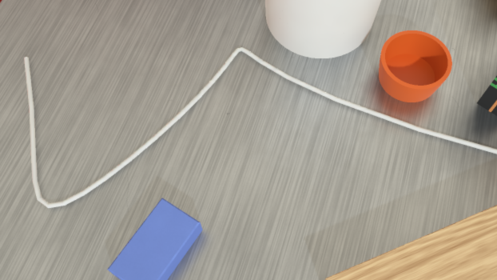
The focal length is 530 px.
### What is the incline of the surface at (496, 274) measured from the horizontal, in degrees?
0

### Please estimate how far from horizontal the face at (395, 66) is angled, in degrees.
0

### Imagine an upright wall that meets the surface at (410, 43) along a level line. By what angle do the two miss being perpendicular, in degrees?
82

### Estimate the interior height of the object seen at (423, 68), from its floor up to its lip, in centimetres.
2

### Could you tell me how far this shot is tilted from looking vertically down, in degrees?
26

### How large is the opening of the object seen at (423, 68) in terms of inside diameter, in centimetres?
4

